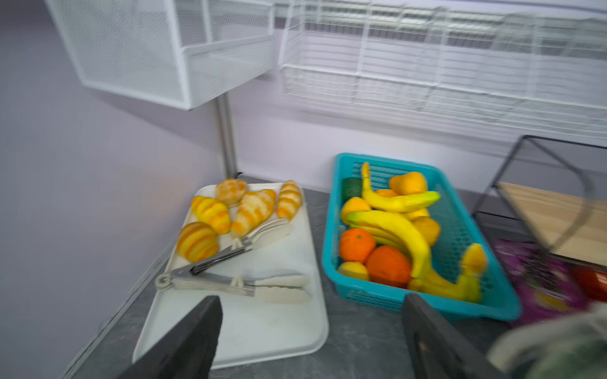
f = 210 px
- Which vertical adjustment, up or down in the camera picture, aims the jaws straight at the white tray seen at 262,321?
- down
- How far is it, along the gripper's heading, from the fingertips to the teal basket seen at 329,230 (inches)?
- approximately 8.8 in
- Looking down the gripper's axis, how far ahead of the tips is the white tray seen at 262,321 (inches)?
- approximately 5.9 in
- Measure the sideways offset of the white tray seen at 262,321 from the jaws. (Unit: inches)
- 2.6 in to the left
